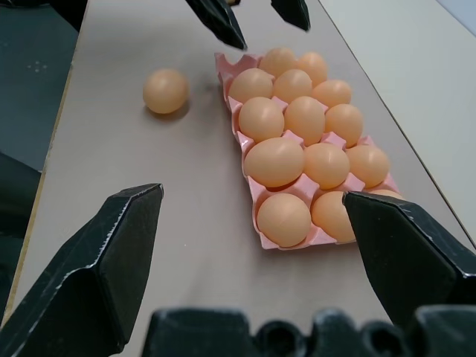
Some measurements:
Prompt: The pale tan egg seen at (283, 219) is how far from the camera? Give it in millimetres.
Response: 201 mm

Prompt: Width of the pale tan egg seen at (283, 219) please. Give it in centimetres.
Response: 3.8 cm

